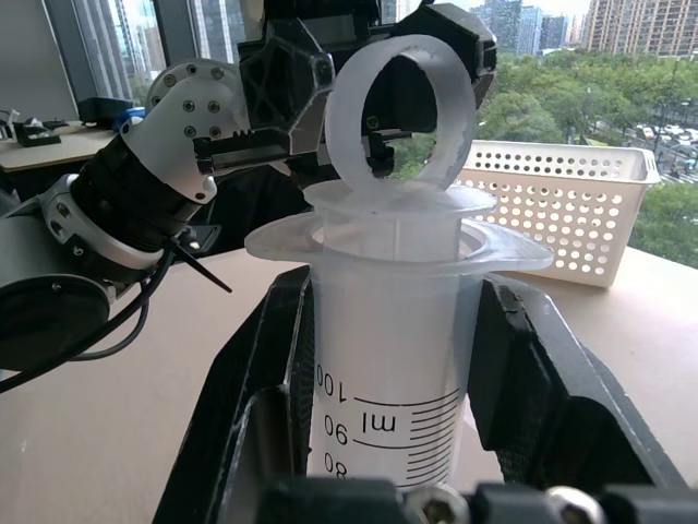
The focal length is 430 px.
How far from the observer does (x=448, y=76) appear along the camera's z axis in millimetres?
78

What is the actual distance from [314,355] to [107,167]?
0.189m

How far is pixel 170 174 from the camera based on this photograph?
0.718 ft

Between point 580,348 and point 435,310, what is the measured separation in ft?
0.078

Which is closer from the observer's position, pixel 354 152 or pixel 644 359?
pixel 354 152

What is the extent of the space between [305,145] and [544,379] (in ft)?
0.298

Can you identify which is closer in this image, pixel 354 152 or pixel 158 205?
pixel 354 152

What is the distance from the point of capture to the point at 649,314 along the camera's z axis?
15.46 inches

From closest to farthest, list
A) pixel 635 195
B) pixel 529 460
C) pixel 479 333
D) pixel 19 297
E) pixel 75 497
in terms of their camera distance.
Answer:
pixel 529 460
pixel 479 333
pixel 19 297
pixel 75 497
pixel 635 195

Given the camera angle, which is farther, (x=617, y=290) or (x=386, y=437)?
(x=617, y=290)

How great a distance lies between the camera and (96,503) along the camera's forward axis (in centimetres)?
28.5

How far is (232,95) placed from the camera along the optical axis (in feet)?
0.690

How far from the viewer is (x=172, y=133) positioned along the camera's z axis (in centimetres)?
21.2

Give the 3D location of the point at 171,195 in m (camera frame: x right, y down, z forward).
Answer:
(-0.089, -0.034, 0.226)

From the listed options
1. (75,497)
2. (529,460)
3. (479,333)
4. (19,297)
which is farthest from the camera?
(75,497)

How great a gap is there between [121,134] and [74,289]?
82 mm

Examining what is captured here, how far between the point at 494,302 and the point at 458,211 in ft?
0.061

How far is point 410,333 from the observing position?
0.263ft

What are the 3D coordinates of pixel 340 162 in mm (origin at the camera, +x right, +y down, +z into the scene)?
(0, -18, 78)

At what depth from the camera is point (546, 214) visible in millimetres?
476

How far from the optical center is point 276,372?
62 millimetres

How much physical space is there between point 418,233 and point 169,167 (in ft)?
0.584

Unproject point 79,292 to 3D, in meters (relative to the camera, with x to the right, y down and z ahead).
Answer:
(-0.133, 0.015, 0.218)
